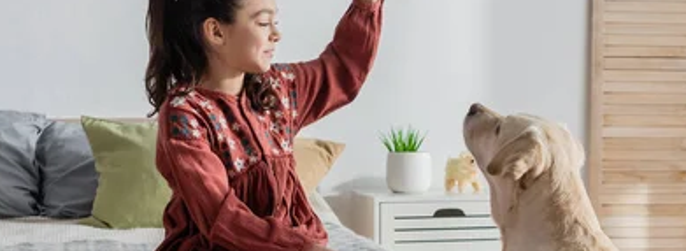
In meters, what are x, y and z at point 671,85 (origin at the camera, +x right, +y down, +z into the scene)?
(1.11, -0.14, 3.85)

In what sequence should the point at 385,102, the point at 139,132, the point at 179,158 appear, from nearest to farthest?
the point at 179,158, the point at 139,132, the point at 385,102

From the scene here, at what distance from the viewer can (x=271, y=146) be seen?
6.17 feet

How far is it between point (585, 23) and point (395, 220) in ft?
3.33

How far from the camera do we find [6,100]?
3.48 meters

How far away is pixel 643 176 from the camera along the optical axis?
3.88 m

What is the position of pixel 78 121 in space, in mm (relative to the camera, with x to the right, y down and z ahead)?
(-780, -10, 3433)

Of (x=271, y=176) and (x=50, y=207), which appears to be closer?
(x=271, y=176)

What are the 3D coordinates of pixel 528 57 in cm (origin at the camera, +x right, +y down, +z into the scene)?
(63, -23, 390)

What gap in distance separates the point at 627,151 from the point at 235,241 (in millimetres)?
2455

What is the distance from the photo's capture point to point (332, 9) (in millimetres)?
3731

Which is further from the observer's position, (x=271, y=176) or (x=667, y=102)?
(x=667, y=102)

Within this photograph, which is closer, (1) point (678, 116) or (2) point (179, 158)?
(2) point (179, 158)

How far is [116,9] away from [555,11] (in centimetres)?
146

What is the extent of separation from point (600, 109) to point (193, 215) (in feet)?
7.86

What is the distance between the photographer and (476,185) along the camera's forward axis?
3608mm

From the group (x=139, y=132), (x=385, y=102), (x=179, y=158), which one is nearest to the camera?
(x=179, y=158)

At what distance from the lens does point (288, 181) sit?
73.6 inches

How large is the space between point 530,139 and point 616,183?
87.7 inches

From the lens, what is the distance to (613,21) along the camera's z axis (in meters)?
3.87

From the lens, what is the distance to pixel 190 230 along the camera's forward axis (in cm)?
183

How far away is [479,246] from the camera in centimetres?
353

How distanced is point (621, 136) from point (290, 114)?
85.4 inches
